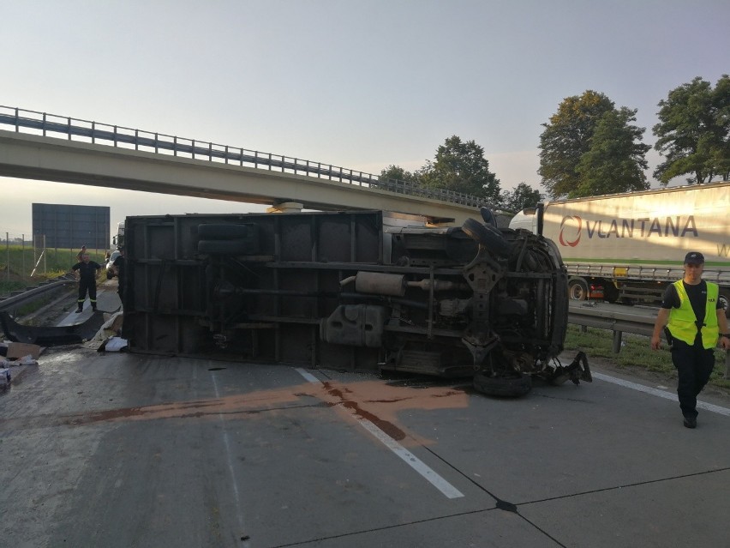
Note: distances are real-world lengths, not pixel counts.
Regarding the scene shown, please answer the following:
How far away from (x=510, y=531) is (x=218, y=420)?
319 cm

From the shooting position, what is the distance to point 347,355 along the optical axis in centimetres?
772

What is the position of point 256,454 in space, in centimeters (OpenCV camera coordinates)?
(-92, 153, 439)

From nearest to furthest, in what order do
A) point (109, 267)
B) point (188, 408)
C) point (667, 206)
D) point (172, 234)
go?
point (188, 408), point (172, 234), point (667, 206), point (109, 267)

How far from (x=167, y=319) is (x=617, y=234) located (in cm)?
1743

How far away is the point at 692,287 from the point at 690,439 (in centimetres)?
155

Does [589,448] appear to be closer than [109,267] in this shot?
Yes

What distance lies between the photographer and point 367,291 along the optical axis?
7.14 meters

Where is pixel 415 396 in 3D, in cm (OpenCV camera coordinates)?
(62, 150, 630)

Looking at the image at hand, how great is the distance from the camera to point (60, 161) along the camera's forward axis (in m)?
25.9

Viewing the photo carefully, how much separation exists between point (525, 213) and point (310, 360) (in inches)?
708

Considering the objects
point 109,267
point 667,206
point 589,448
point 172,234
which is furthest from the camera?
point 109,267

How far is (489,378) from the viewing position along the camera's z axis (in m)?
6.23

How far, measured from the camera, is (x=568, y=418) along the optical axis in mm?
5449

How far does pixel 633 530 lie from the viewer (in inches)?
126

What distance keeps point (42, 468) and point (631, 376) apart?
7.29 metres

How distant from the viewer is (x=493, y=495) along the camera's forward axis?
3.67 m

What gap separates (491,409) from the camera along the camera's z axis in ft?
18.8

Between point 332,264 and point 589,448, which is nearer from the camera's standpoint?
point 589,448

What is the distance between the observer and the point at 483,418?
543 centimetres

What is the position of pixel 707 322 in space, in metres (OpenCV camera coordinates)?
(3.48, 0.50, 5.23)

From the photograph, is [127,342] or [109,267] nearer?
[127,342]

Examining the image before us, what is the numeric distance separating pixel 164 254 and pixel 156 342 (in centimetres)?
154
